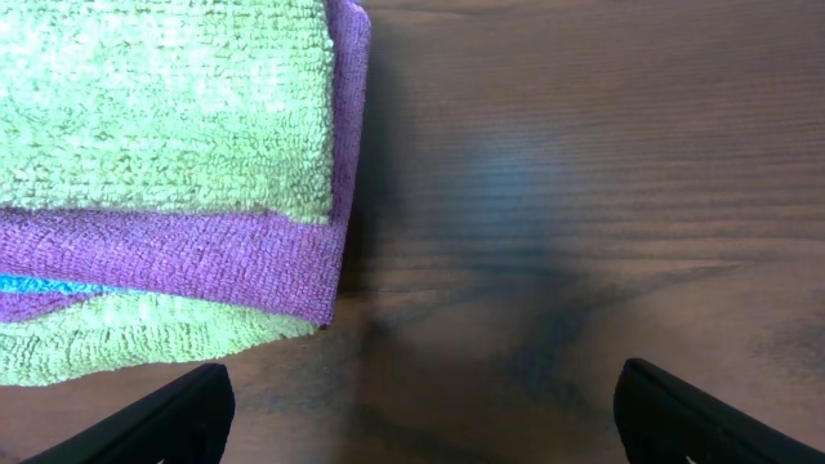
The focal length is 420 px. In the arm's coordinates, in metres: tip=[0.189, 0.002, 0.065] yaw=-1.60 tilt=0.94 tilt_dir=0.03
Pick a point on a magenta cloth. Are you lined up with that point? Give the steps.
Magenta cloth: pixel (250, 259)
Spot straight below the gripper: (428, 410)
Gap right in the picture ≈ -0.052 m
Gap up in the picture ≈ 0.038 m
Picture right, in the arm's axes = (cos(yaw), sin(yaw)) = (cos(-1.60), sin(-1.60)) = (-0.029, -1.000)
Picture up, in the arm's axes = (-sin(yaw), cos(yaw)) = (1.000, -0.029)
Move = gap right × picture right + gap up × picture up = -0.052 × (-0.029, -1.000) + 0.038 × (1.000, -0.029) = (0.040, 0.051) m
New position = tip + move = (0.189, 0.002) + (0.040, 0.051) = (0.229, 0.053) m
Distance to move = √(0.040² + 0.051²) = 0.065 m
Lined up (within 0.02 m)? 0.065 ≥ 0.02, so no
